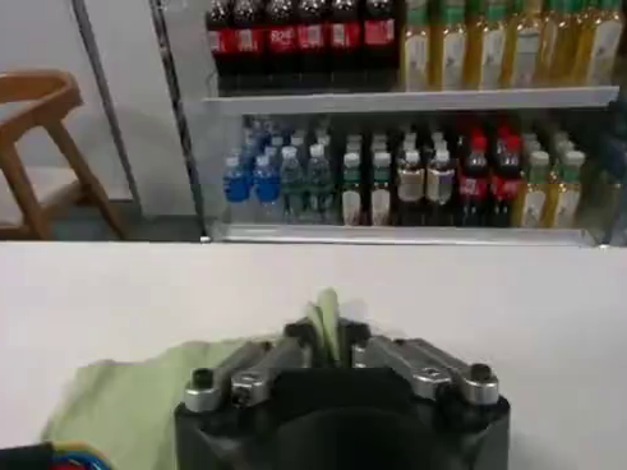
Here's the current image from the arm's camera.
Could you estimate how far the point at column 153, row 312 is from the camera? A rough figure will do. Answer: Maybe 10 inches.
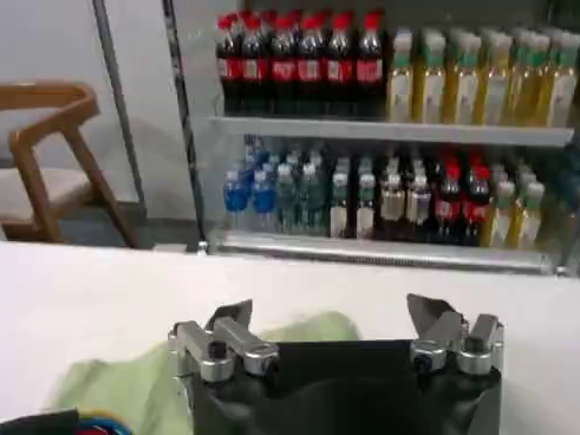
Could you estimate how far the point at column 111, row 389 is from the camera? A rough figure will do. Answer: Maybe 8 inches.
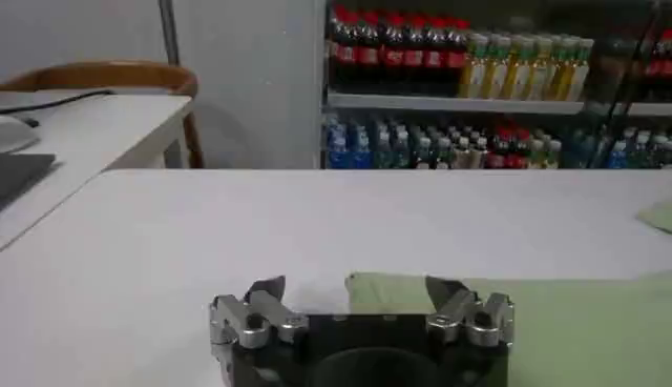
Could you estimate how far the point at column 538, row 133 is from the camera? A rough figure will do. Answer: Maybe 54 inches.
